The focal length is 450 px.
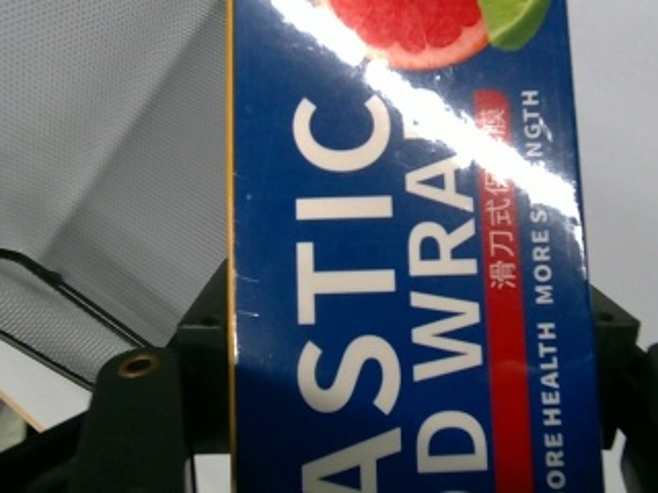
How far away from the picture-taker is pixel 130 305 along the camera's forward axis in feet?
1.025

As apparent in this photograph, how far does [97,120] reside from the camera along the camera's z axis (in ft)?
1.141

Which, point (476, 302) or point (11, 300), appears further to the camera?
point (11, 300)

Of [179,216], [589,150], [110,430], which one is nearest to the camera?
[110,430]

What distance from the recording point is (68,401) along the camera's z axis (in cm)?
30.7

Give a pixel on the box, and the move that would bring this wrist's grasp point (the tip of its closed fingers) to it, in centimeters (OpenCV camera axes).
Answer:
(408, 270), offset (-0.2, -0.3, -4.5)

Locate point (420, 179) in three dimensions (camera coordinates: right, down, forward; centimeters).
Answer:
(1.4, -1.0, 6.8)

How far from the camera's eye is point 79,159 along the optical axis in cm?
34.4

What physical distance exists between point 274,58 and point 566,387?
0.221 feet

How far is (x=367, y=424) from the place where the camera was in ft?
0.218

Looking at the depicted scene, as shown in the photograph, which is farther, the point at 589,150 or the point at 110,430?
the point at 589,150

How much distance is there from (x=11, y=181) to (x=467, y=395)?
395 millimetres

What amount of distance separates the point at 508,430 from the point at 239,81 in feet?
0.221

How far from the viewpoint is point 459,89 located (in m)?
0.068

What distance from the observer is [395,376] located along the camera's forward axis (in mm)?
67

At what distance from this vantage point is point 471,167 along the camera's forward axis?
6.7 cm

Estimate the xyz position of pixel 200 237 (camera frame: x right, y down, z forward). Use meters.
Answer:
(-0.088, -0.006, 0.313)

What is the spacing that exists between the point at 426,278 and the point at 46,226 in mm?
351
